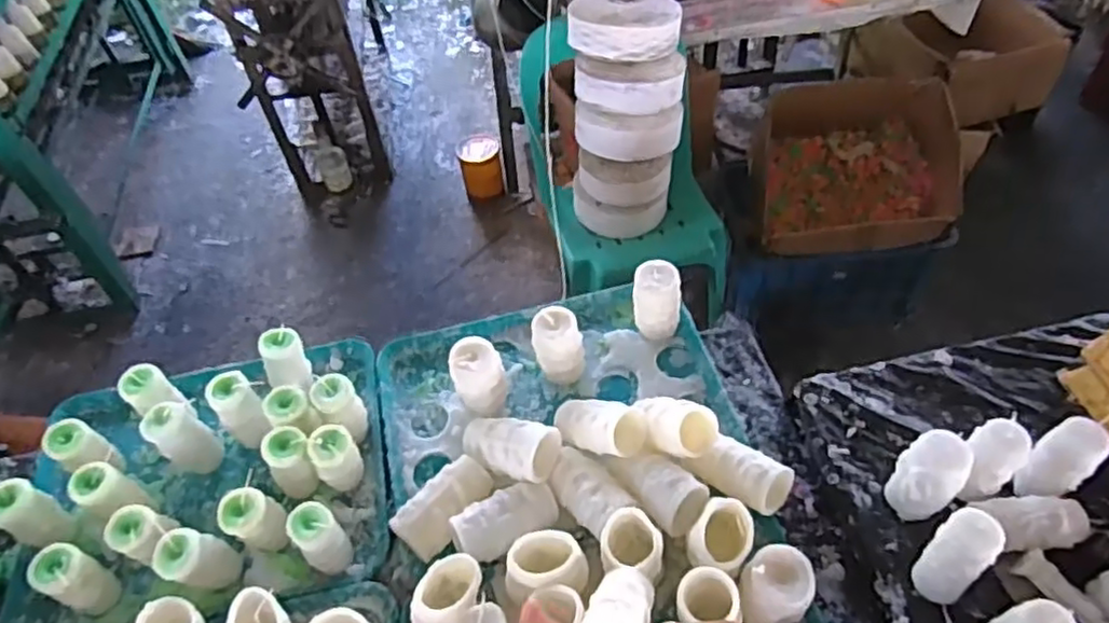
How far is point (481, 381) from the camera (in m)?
0.902
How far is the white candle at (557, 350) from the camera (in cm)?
95.4
